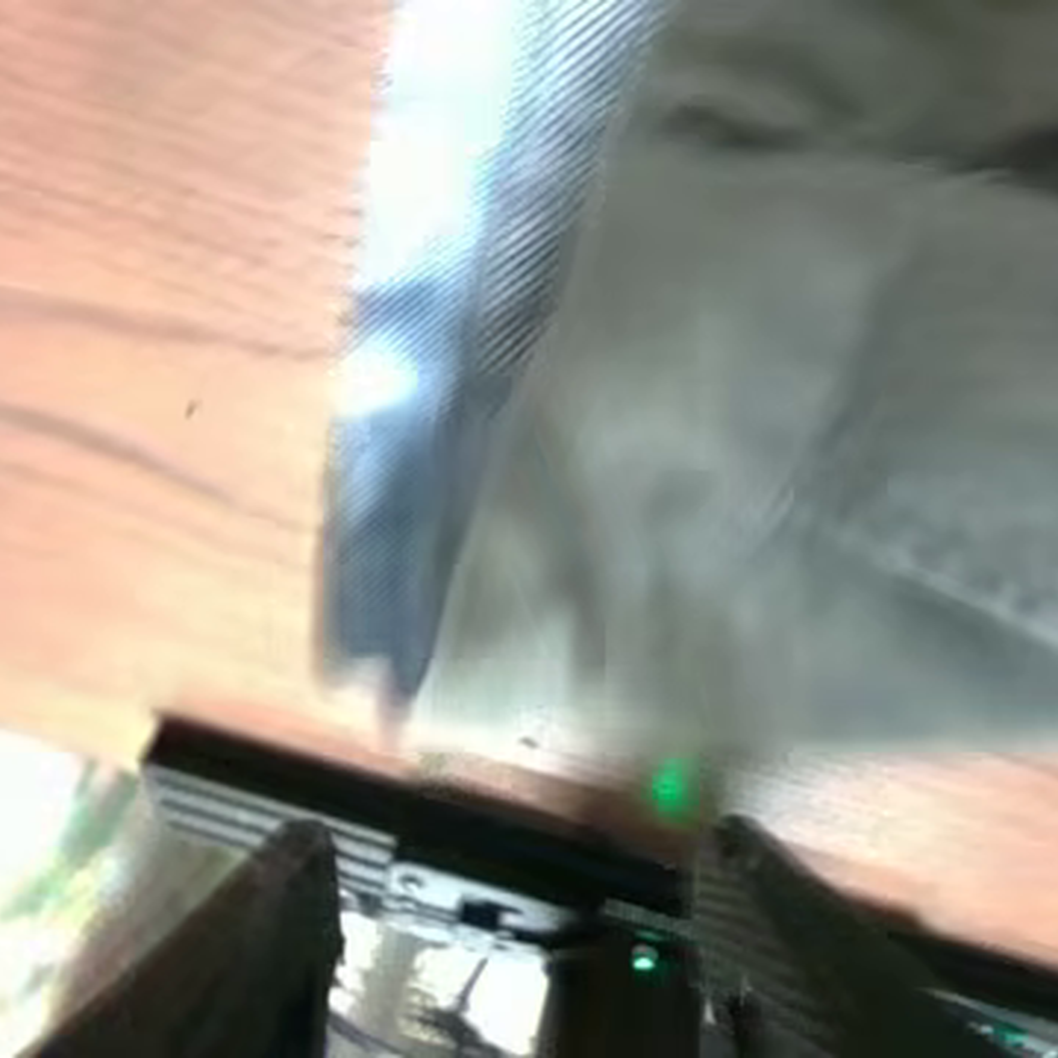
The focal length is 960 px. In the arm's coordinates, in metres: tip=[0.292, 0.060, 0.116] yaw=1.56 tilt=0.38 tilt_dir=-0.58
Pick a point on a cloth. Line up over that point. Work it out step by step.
Cloth: at (971, 474)
Spot straight below the gripper: (658, 243)
Error right in the image ~ 0.071 m
Error up in the image ~ -0.041 m
Image right, in the arm's axes = (cos(yaw), sin(yaw)) = (cos(1.56), sin(1.56)) = (0.011, 1.000)
Image up, in the arm's axes = (-sin(yaw), cos(yaw)) = (-1.000, 0.011)
Move = error right * image right + error up * image up = 0.071 * (0.011, 1.000) + (-0.041) * (-1.000, 0.011) = (0.042, 0.071) m
New position = tip + move = (0.292, 0.060) + (0.042, 0.071) = (0.334, 0.131) m
Length of the move = sqrt(0.042**2 + 0.071**2) = 0.082 m
Lined up to begin with (within 0.02 m)? 0.082 >= 0.02, so no
